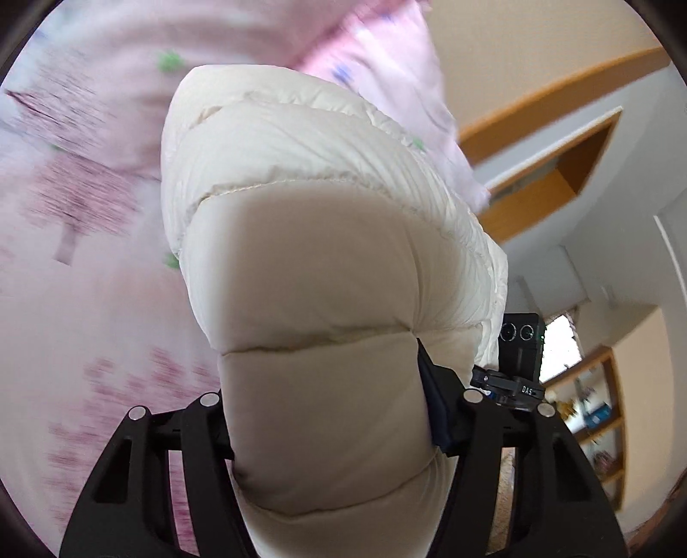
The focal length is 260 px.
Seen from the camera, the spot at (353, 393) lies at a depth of 0.07 meters.
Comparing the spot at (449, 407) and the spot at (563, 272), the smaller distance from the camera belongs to the spot at (449, 407).
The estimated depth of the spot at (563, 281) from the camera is 3.05 meters.
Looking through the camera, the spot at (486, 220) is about 1.57 meters away.
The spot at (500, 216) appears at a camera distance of 1.53 meters.
